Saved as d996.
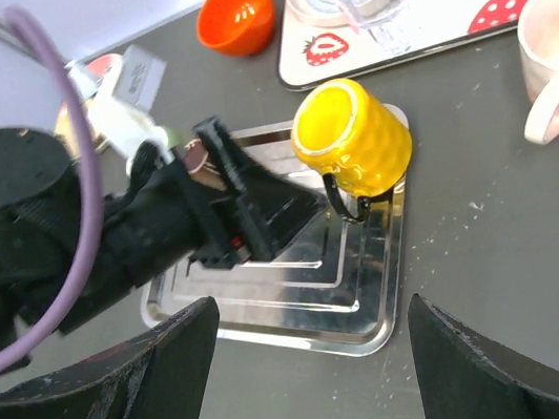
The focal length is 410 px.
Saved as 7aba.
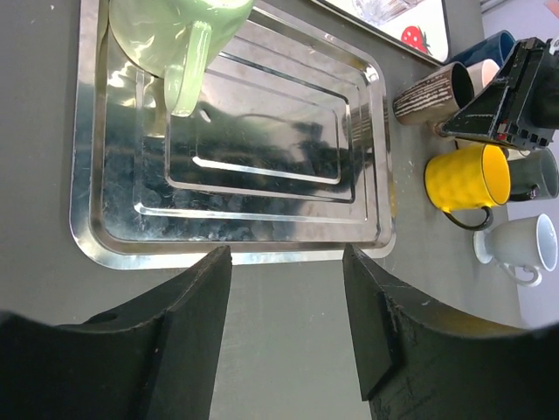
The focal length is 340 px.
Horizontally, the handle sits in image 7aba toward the left.
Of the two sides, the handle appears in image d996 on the right.
